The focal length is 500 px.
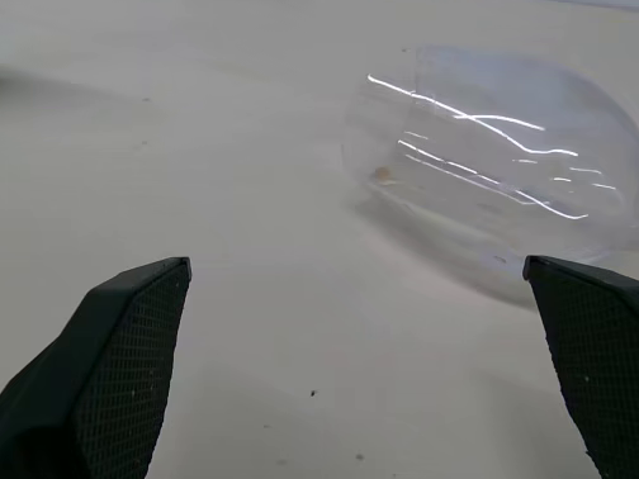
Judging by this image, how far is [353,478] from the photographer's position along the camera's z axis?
0.113 m

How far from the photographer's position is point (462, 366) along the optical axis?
13.7 centimetres

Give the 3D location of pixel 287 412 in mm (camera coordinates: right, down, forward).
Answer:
(-8, 42, 123)

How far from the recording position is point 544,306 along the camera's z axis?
0.098 metres

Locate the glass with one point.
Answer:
[506, 162]

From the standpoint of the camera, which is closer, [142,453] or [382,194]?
[142,453]

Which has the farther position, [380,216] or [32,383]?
[380,216]

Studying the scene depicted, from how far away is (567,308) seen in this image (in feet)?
0.292

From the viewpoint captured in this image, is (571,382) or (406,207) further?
(406,207)

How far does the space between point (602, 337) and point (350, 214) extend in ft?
0.399

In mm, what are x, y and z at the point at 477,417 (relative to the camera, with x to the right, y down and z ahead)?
(39, 44, 124)

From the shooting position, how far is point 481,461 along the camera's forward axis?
115 millimetres

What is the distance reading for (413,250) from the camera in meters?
0.179

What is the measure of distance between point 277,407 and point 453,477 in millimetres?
43

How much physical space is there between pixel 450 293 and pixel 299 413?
6.6 cm

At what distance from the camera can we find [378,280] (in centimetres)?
16.7

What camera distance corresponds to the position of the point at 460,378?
134 mm

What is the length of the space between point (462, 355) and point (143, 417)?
9.3 cm
